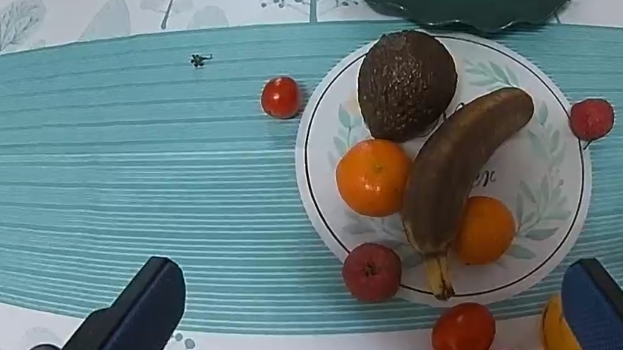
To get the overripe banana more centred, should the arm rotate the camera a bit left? no
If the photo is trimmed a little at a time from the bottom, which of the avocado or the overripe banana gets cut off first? the overripe banana
